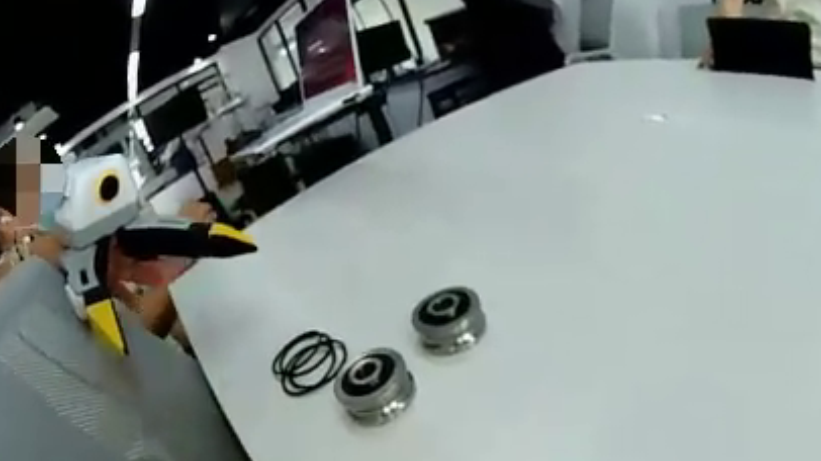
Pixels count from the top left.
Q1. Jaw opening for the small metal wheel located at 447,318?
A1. about 0.038 m

